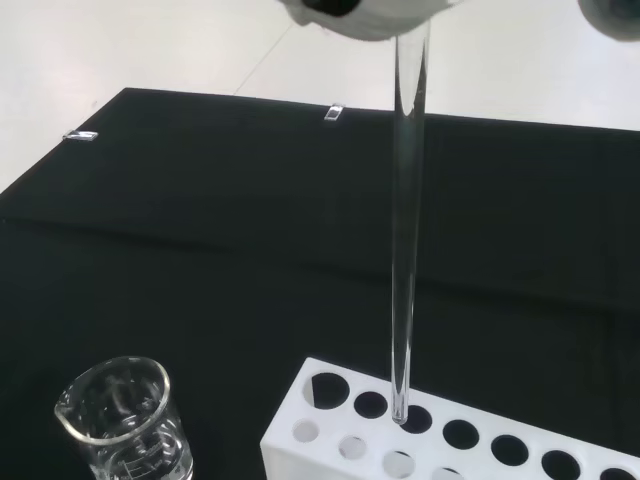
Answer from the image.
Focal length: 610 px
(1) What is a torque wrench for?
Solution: It tightens bolts or nuts to a set torque.
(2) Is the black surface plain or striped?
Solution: Plain
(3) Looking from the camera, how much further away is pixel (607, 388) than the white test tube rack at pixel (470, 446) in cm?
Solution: 11.9cm.
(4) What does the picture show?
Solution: A clear glass tube is held upright over a white rack with round holes, with a glass beaker nearby on a black surface.
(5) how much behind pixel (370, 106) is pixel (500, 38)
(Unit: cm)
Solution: 15.5cm.
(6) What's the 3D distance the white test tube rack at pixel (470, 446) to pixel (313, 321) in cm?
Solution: 22.0cm.
